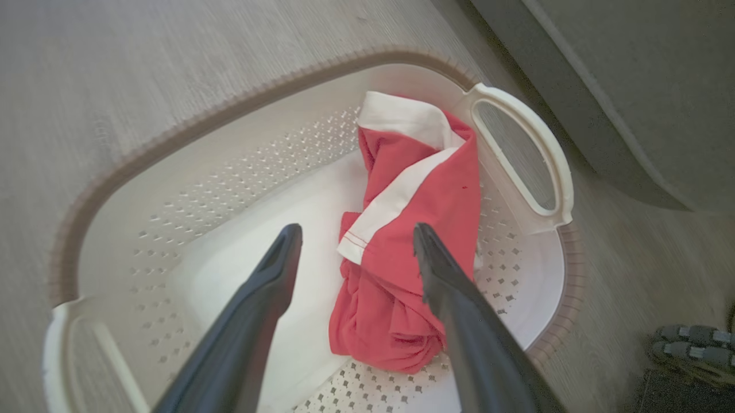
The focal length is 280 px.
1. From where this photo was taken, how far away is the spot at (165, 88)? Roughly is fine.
Estimated at 34 centimeters.
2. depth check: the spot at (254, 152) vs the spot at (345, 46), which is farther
The spot at (345, 46).
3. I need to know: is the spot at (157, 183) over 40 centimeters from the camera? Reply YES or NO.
NO
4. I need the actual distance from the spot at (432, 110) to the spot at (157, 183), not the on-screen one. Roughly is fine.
The distance is about 19 centimeters.
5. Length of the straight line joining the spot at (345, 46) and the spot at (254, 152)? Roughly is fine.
The distance is about 25 centimeters.
